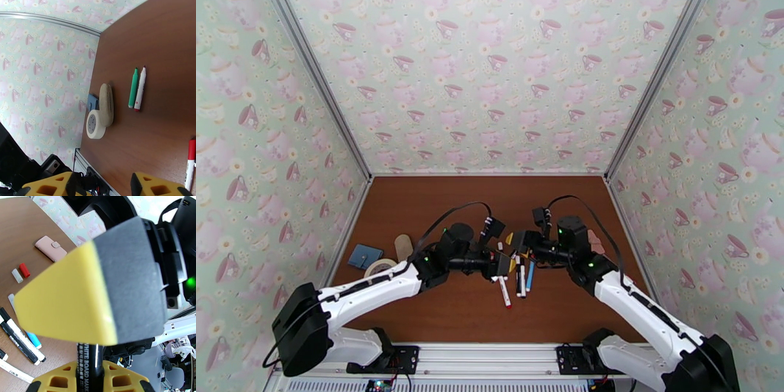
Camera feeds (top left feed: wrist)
(1) Looking down the gripper's axis, how far ahead of the tips is the green pen at pixel 133,87? (in inches)
Solution: 12.3 inches
(2) For the green pen at pixel 133,87, what's the left/right correction for the gripper? (in inches)
Solution: 2.9 inches right
